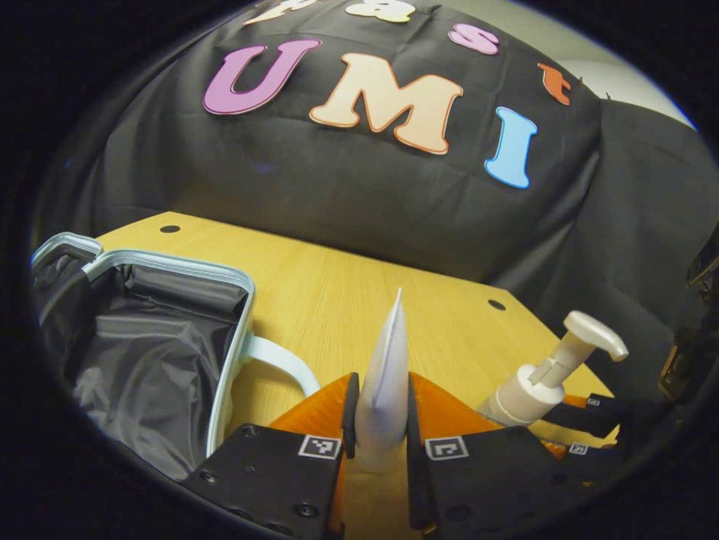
Please report the distance between the lens and point <356, 340>. Report lengths in millimeters. Tell me briefly.
I'd estimate 295 mm.

Say which is nearer to the lens: point <384, 104> or point <205, 200>. Tell me briefly.
Point <384, 104> is nearer the lens.

Looking at this photo, is point <348, 157> or point <439, 337> farther from where the picture was taken? Tell me briefly.
It would be point <348, 157>.

Which is the more distant of point <568, 339> and point <189, 266>? Tell me briefly.
Point <189, 266> is farther.

If you measured straight from point <356, 340> to point <348, 157> with a ruler, what would you get? Report lengths in millimeters. Tell me briefly.
About 438 mm apart.

Estimate how far point <384, 104> lies from point <568, 339> in the physical scene. Report lengths in millimeters. Tell me briefly.
They're about 589 mm apart.

